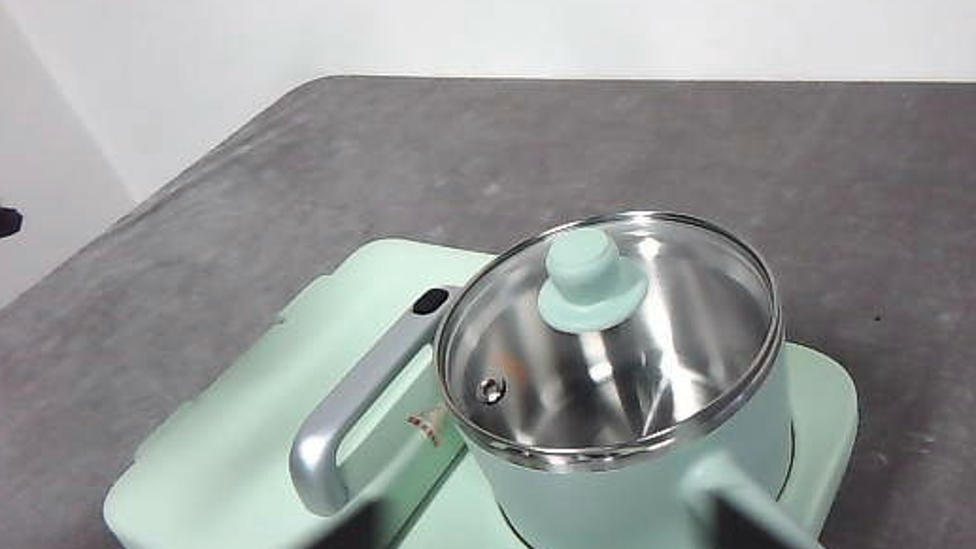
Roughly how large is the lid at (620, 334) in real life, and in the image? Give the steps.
True span ≈ 15.3 cm
Edge pixels: (445, 400), (770, 278)
Apparent span = √((770 - 445)² + (400 - 278)²) = 347 px
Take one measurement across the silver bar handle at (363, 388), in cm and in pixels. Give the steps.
True span ≈ 10.9 cm
Edge pixels: (303, 503), (404, 313)
Apparent span = √((404 - 303)² + (503 - 313)²) = 215 px
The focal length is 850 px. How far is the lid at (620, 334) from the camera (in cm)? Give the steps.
Depth = focal length × true span / apparent span = 850 × 15.3 / 347 = 37.5 cm
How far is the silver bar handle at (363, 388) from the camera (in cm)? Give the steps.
Depth = focal length × true span / apparent span = 850 × 10.9 / 215 = 43.1 cm
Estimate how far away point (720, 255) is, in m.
0.391
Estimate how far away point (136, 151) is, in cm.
151.1
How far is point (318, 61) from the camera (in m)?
1.101
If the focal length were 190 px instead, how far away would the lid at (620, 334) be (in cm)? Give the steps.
Depth = focal length × true span / apparent span = 190 × 15.3 / 347 = 8.4 cm
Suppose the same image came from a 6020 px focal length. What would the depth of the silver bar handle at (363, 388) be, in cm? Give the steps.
Depth = focal length × true span / apparent span = 6020 × 10.9 / 215 = 305.2 cm
